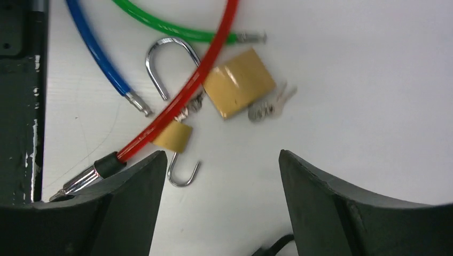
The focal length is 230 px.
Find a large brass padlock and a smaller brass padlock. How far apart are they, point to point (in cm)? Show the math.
Large brass padlock: pixel (239, 82), depth ≈ 23.8 cm
Smaller brass padlock: pixel (172, 136), depth ≈ 24.1 cm
Difference across the image ≈ 8.9 cm
Depth difference = 24.1 − 23.8 = 0.3 cm
Distance = √(difference across the image² + depth difference²) = √(8.9² + 0.3²) = 8.9 cm
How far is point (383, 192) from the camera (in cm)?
26.1
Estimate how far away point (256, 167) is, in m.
0.254
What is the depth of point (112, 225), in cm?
7.8
